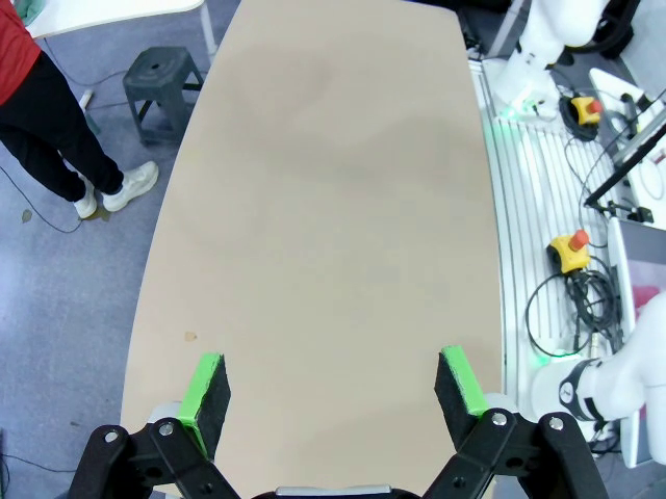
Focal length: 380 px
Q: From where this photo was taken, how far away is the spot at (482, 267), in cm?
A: 61.4 cm
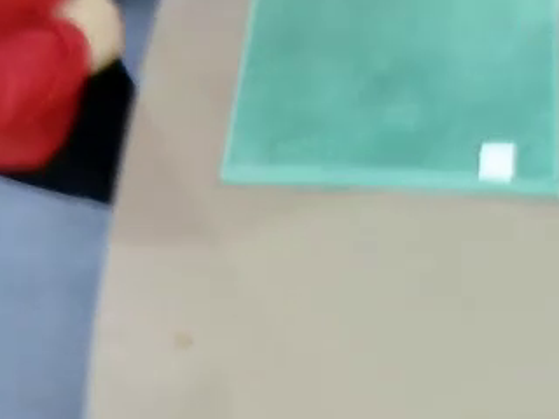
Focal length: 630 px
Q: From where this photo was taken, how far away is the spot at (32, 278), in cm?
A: 169.5 cm
